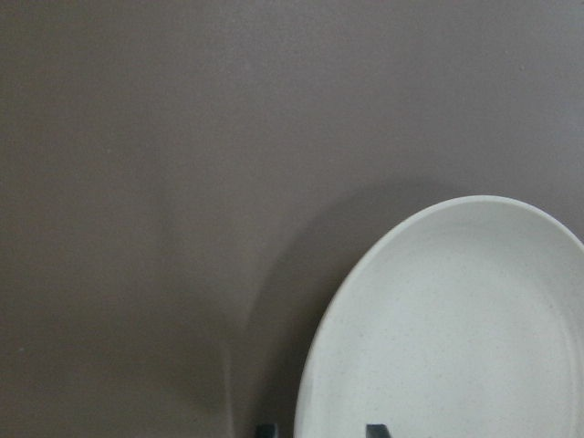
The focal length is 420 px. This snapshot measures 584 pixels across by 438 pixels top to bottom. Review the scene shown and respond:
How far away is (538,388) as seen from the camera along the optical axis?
22.6 centimetres

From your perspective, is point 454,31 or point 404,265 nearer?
point 404,265

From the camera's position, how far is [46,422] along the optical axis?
142 millimetres

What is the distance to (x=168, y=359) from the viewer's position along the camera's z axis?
15.9cm

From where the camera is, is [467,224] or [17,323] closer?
[17,323]

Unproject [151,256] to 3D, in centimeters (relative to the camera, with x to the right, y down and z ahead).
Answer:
(-5.3, 1.3, 16.0)

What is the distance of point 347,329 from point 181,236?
0.080 meters

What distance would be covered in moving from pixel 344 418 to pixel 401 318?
51mm

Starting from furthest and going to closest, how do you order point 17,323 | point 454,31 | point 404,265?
point 454,31 > point 404,265 > point 17,323

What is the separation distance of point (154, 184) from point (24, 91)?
0.176 ft

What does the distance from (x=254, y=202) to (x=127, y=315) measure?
0.065m

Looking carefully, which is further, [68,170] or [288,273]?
[288,273]

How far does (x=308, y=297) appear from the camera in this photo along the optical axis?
0.184m

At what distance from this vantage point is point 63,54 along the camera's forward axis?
154 millimetres

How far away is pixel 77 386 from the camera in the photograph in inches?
5.77

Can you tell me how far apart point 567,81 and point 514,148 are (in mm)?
69

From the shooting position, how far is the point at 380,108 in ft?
0.677

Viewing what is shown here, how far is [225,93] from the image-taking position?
17.6cm

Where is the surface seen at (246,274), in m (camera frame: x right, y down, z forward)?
(-0.019, 0.022, 0.173)

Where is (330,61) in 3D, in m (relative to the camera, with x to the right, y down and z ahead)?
(0.018, -0.074, 0.197)

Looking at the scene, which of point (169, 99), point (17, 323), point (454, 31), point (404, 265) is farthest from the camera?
point (454, 31)

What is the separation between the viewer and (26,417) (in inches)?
5.52

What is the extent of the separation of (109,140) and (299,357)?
0.115 metres
